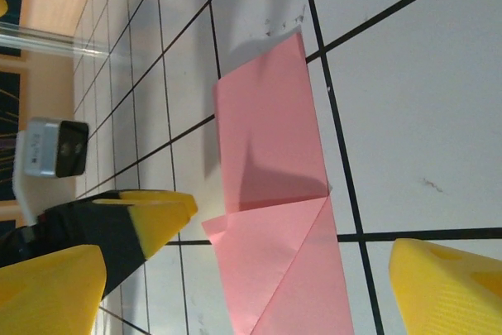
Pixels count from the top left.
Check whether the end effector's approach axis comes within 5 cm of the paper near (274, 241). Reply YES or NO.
NO
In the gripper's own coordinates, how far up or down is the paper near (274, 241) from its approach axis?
7.8 cm down
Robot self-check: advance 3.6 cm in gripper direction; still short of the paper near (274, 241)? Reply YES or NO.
YES
